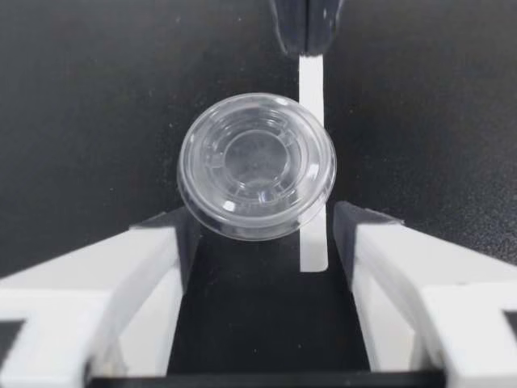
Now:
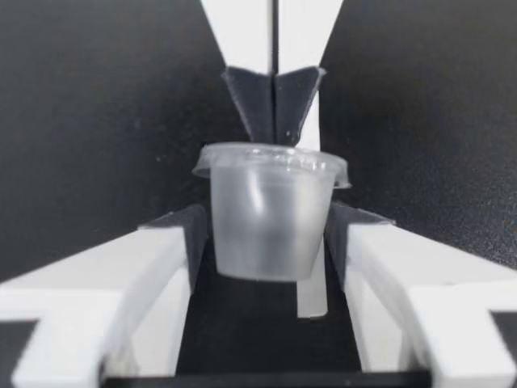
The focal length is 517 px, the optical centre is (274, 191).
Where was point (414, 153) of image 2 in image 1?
[412, 123]
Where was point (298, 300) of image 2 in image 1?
[300, 255]
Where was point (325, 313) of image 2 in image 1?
[325, 267]
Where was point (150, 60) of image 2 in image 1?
[164, 33]
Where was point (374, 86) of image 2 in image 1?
[375, 62]
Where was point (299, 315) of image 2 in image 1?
[301, 269]
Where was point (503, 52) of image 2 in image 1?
[498, 33]
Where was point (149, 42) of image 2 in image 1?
[164, 16]
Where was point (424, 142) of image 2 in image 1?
[421, 114]
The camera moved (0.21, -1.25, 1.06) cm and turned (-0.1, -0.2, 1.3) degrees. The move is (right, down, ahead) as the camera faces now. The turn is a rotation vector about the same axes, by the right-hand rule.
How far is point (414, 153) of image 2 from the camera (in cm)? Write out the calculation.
Same point in image 1: (412, 123)
Lens distortion: small
Corrected for the turn = (412, 123) rotated by (0.1, 0.2, -1.3) degrees = (412, 119)
Parallax in y = 119 - 153 = -34 px
Pixels from centre = 119 - 191 = -72 px
Depth = (focal length * move down - pixels from centre * move ahead) / parallax = (517 * (-1.25) - (-72) * 1.06) / (-34) = (-646.25 - (-76.32)) / (-34) = -569.93 / (-34) = 16.8 cm
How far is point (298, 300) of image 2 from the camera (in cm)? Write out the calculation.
Same point in image 1: (300, 255)
Lens distortion: small
Corrected for the turn = (300, 255) rotated by (0.1, 0.2, -1.3) degrees = (303, 253)
Parallax in y = 253 - 300 = -47 px
Pixels from centre = 253 - 191 = 62 px
Depth = (focal length * move down - pixels from centre * move ahead) / parallax = (517 * (-1.25) - 62 * 1.06) / (-47) = (-646.25 - 65.72) / (-47) = -711.97 / (-47) = 15.1 cm
